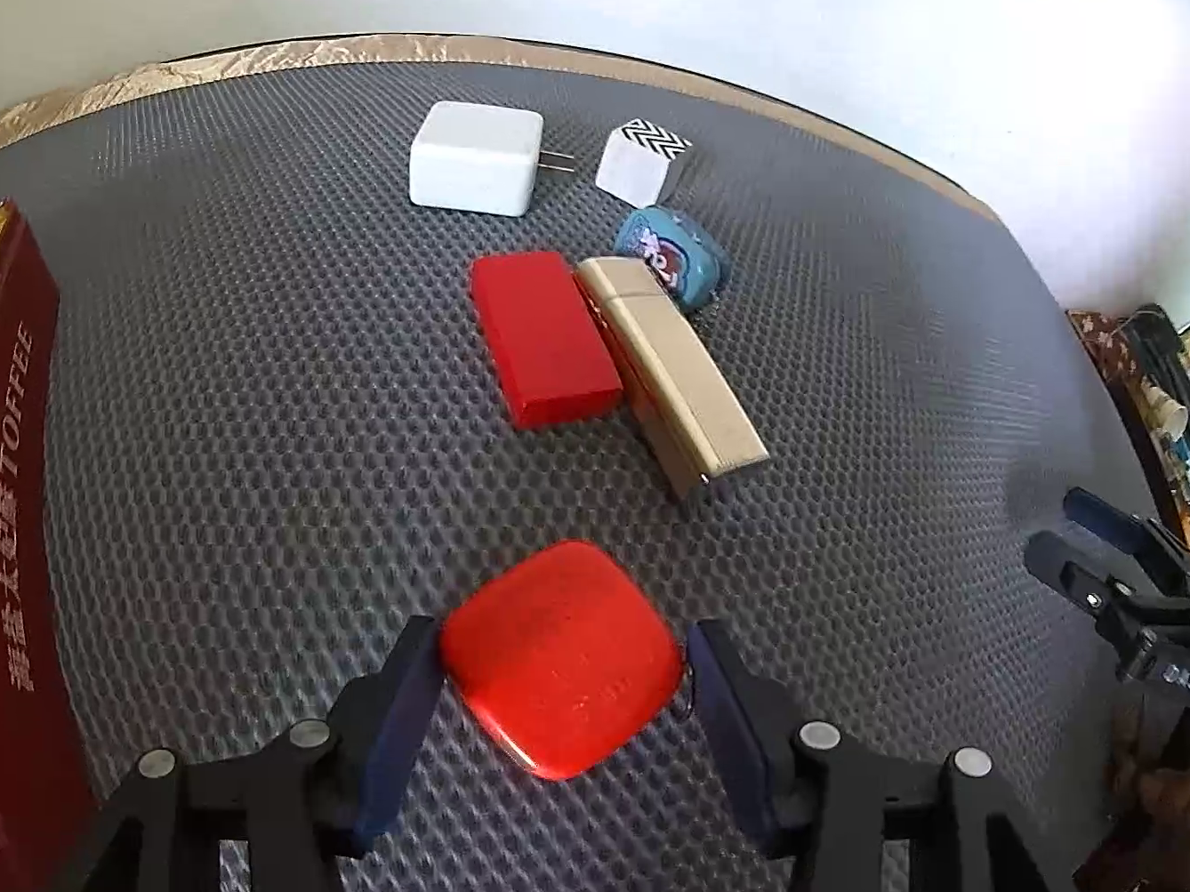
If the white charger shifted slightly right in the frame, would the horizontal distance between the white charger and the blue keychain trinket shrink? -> Yes.
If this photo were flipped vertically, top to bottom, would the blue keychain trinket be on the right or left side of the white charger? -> Right.
